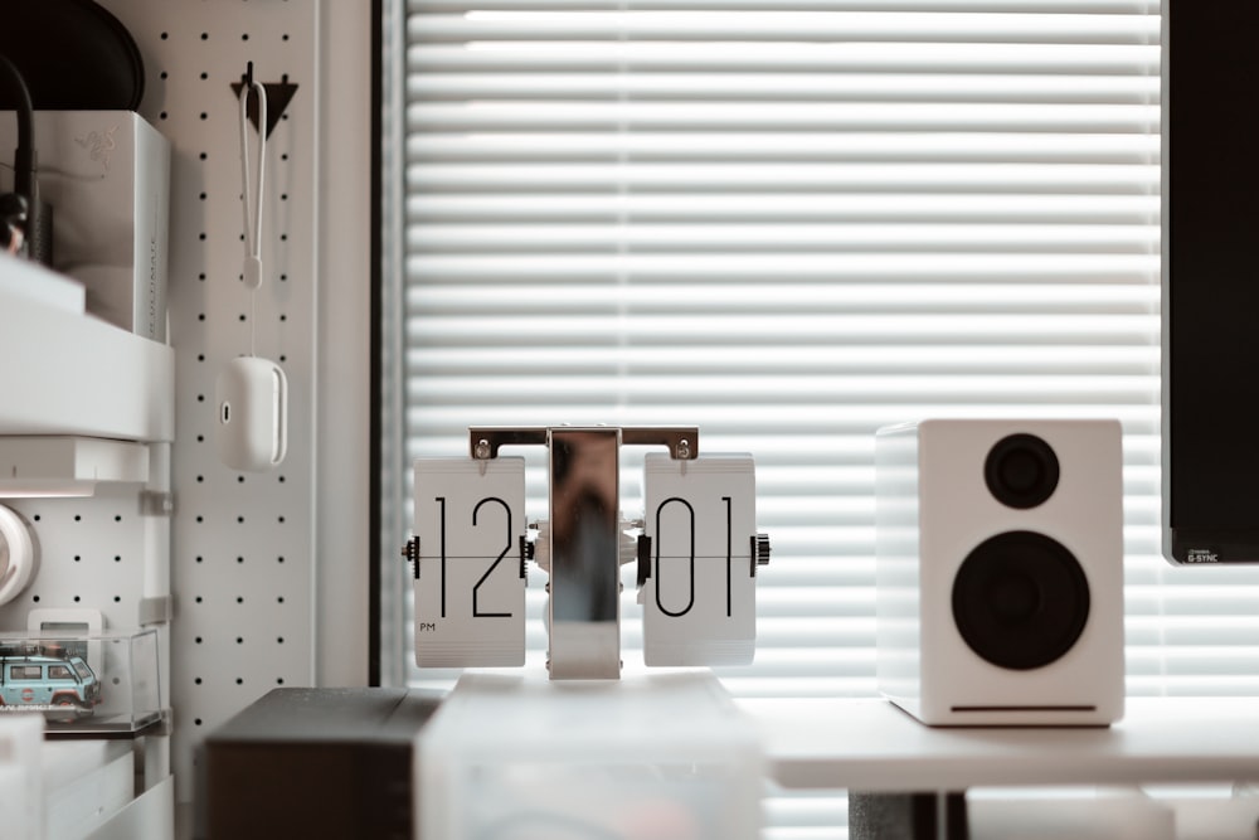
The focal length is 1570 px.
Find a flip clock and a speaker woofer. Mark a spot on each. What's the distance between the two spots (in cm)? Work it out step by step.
Flip clock: at (586, 552), depth ≈ 81.4 cm
Speaker woofer: at (1020, 600), depth ≈ 78.1 cm
Offset in the image plane ≈ 21.8 cm
Depth offset = 81.4 − 78.1 = 3.3 cm
Distance = √(offset in the image plane² + depth offset²) = √(21.8² + 3.3²) = 22.0 cm
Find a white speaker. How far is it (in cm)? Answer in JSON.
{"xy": [1001, 571], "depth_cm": 78.2}
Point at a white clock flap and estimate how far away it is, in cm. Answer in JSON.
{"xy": [699, 559], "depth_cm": 82.9}
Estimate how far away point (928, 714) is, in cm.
77.9
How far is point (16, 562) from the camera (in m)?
0.88
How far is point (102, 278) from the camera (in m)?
0.86
